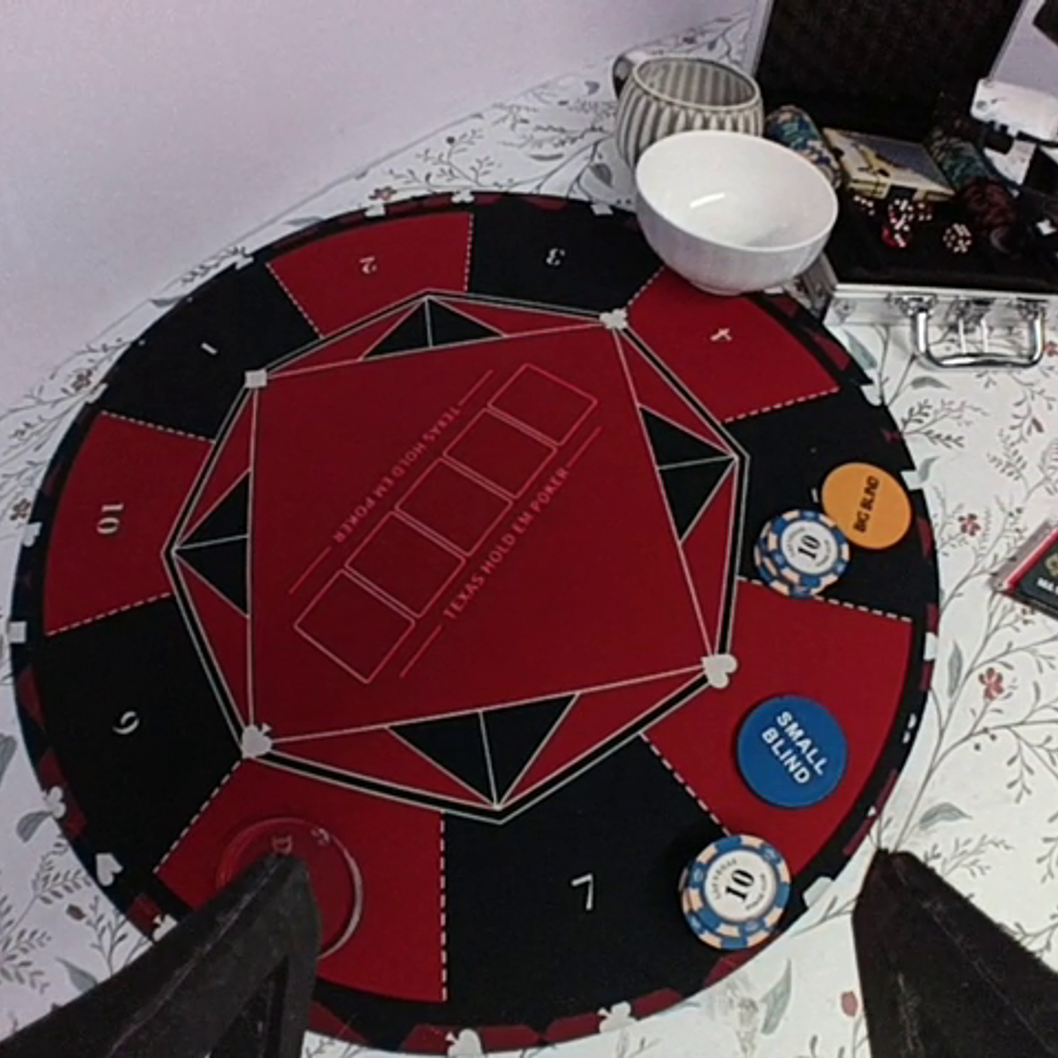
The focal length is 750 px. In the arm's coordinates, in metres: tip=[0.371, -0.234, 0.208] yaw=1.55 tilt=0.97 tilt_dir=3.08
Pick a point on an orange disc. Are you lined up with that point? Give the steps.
Orange disc: at (862, 497)
Where the gripper would land if lowered vertically: (558, 911)
Offset right in the picture: about 0.152 m
Offset up in the picture: about 0.190 m
Picture right, in the arm's axes = (cos(yaw), sin(yaw)) = (cos(1.55), sin(1.55)) = (0.021, 1.000)
Picture up, in the arm's axes = (-sin(yaw), cos(yaw)) = (-1.000, 0.021)
Move = offset right * picture right + offset up * picture up = 0.152 * (0.021, 1.000) + 0.190 * (-1.000, 0.021) = (-0.187, 0.156) m
Goal = tip + move = (0.371, -0.234) + (-0.187, 0.156) = (0.184, -0.078) m
Length of the move = sqrt((-0.187)^2 + 0.156^2) = 0.244 m
Lined up (within 0.02 m)? 0.244 >= 0.02, so no
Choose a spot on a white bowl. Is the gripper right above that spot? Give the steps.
White bowl: at (735, 210)
Where the gripper would land if lowered vertically: (558, 911)
Offset right in the picture: about 0.102 m
Offset up in the picture: about 0.374 m
Picture right, in the arm's axes = (cos(yaw), sin(yaw)) = (cos(1.55), sin(1.55)) = (0.021, 1.000)
Picture up, in the arm's axes = (-sin(yaw), cos(yaw)) = (-1.000, 0.021)
Move = offset right * picture right + offset up * picture up = 0.102 * (0.021, 1.000) + 0.374 * (-1.000, 0.021) = (-0.372, 0.110) m
Goal = tip + move = (0.371, -0.234) + (-0.372, 0.110) = (-0.001, -0.124) m
Length of the move = sqrt((-0.372)^2 + 0.110^2) = 0.388 m
Lined up (within 0.02 m)? 0.388 >= 0.02, so no
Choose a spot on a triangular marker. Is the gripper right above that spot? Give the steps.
Triangular marker: at (1043, 578)
Where the gripper would land if lowered vertically: (558, 911)
Offset right in the picture: about 0.252 m
Offset up in the picture: about 0.143 m
Picture right, in the arm's axes = (cos(yaw), sin(yaw)) = (cos(1.55), sin(1.55)) = (0.021, 1.000)
Picture up, in the arm's axes = (-sin(yaw), cos(yaw)) = (-1.000, 0.021)
Move = offset right * picture right + offset up * picture up = 0.252 * (0.021, 1.000) + 0.143 * (-1.000, 0.021) = (-0.138, 0.255) m
Goal = tip + move = (0.371, -0.234) + (-0.138, 0.255) = (0.233, 0.021) m
Length of the move = sqrt((-0.138)^2 + 0.255^2) = 0.290 m
Lined up (within 0.02 m)? 0.290 >= 0.02, so no
